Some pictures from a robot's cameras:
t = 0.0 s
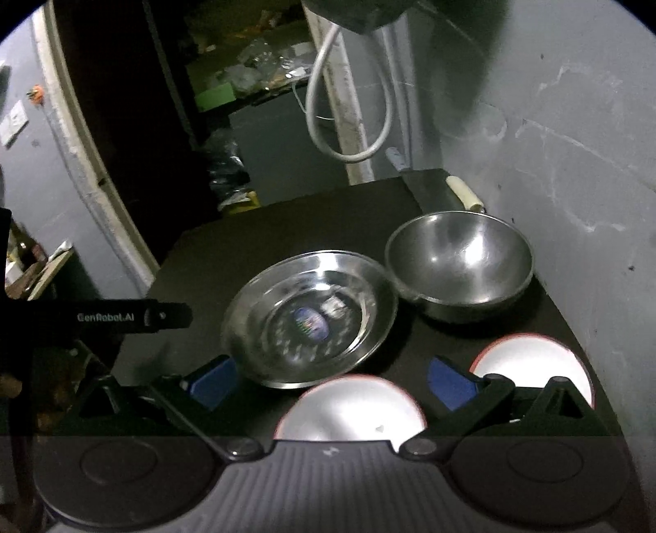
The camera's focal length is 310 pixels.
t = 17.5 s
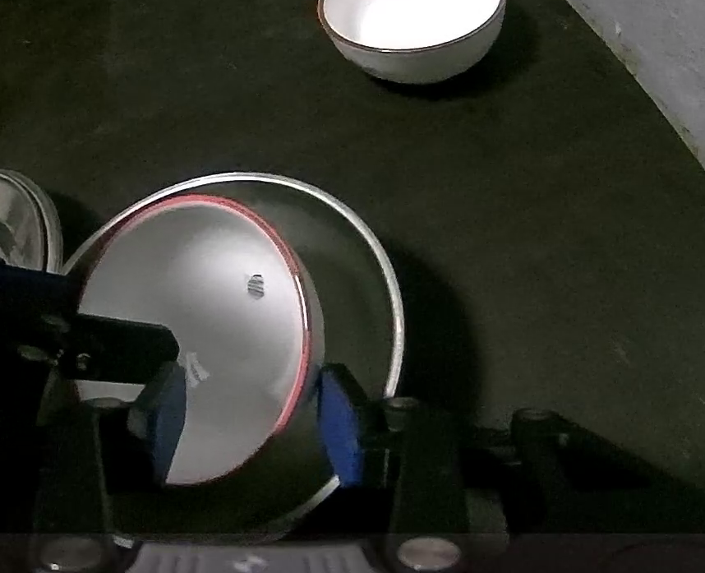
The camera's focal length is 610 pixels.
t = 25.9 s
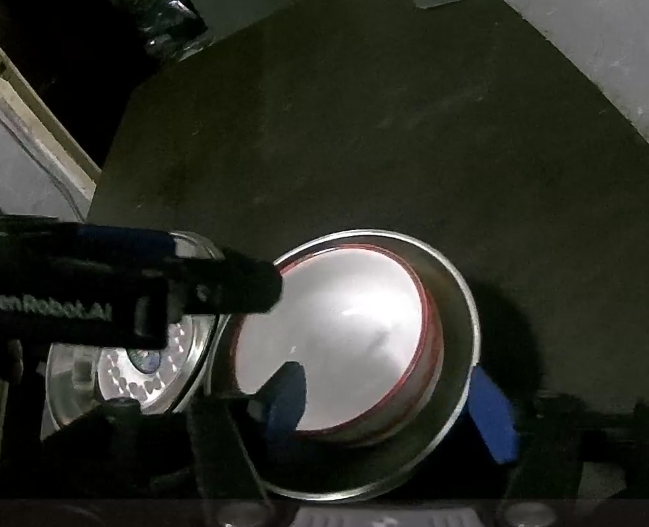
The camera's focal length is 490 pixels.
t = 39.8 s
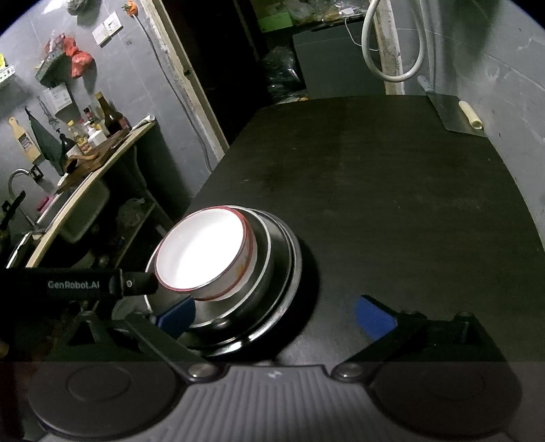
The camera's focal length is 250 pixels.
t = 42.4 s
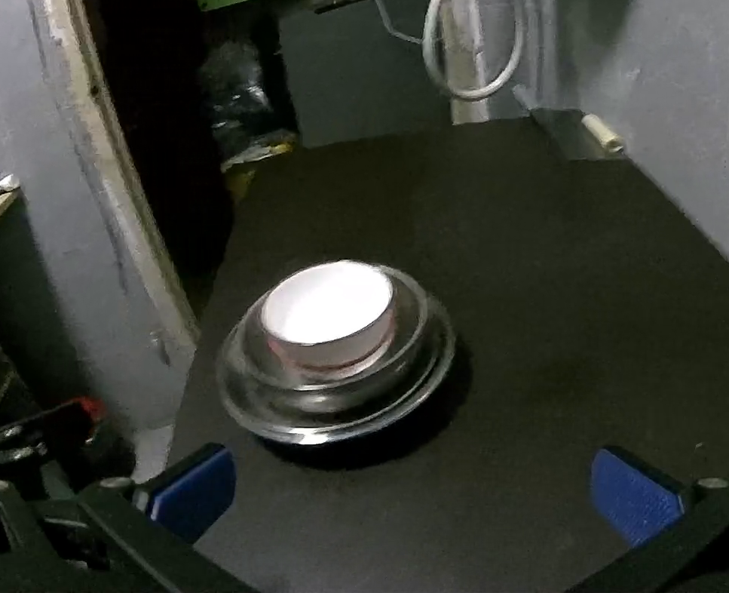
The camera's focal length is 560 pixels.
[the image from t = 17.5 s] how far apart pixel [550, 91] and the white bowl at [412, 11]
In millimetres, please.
About 81 mm.
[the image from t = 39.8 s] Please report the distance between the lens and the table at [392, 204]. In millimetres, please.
Looks like 267 mm.
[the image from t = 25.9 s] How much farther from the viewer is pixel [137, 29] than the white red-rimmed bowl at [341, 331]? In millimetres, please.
By about 1431 mm.
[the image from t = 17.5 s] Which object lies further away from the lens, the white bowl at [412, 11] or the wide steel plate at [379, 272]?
The white bowl, it's more distant.
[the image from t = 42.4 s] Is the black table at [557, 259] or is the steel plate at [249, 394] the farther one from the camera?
The black table, by depth.
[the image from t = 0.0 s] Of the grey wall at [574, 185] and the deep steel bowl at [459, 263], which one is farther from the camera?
The deep steel bowl lies farther out.
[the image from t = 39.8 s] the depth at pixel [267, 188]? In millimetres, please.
About 350 mm from the camera.
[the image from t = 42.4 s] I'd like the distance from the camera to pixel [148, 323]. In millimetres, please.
Close to 1277 mm.
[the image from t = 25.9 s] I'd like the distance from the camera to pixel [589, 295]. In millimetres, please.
That's 220 mm.
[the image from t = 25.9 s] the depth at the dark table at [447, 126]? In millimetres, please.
Somewhere near 336 mm.
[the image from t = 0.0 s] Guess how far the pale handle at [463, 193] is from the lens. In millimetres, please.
Approximately 360 mm.
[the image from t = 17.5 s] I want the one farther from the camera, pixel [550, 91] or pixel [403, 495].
The more distant is pixel [550, 91].
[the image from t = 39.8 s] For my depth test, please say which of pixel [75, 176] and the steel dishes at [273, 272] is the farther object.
Pixel [75, 176] is the farther one.
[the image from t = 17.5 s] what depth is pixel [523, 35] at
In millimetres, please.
It's 285 mm away.
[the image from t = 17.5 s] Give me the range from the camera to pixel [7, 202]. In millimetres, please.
The depth is 263 mm.
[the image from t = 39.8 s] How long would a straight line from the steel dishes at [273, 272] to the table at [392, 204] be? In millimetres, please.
~164 mm
